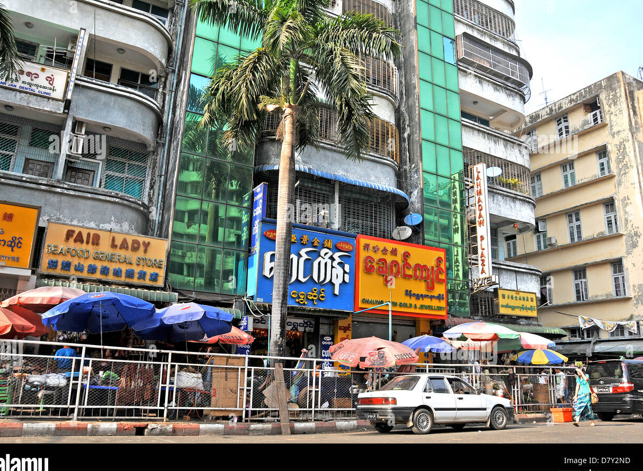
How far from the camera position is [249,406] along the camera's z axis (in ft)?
41.5

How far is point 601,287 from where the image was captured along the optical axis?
114 feet

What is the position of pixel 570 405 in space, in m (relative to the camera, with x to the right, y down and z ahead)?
(9.15, 6.26, 19.03)

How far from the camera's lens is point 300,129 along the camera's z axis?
18.1 m

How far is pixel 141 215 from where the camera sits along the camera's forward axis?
1874 centimetres

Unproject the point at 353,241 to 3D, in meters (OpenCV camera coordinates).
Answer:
(1.32, 0.24, 21.59)

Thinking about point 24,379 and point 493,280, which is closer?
point 24,379

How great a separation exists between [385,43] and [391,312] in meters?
10.7

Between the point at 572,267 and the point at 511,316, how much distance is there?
11.5 m

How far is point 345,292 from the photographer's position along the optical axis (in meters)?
20.9

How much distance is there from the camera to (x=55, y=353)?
1216 centimetres

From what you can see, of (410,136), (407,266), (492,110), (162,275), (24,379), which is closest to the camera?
(24,379)

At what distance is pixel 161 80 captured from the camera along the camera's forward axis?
69.1 feet

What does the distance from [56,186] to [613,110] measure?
1392 inches

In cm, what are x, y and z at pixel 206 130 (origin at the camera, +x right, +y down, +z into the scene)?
(-446, -408, 1994)

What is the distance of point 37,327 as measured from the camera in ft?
45.0

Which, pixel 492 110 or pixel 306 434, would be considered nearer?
pixel 306 434

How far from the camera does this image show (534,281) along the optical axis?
98.3 ft

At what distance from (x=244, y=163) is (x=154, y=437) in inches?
473

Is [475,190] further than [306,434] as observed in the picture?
Yes

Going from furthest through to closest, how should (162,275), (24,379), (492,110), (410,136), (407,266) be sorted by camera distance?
(492,110), (410,136), (407,266), (162,275), (24,379)

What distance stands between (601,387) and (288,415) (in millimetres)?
11865

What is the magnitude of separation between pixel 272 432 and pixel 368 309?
28.5 feet
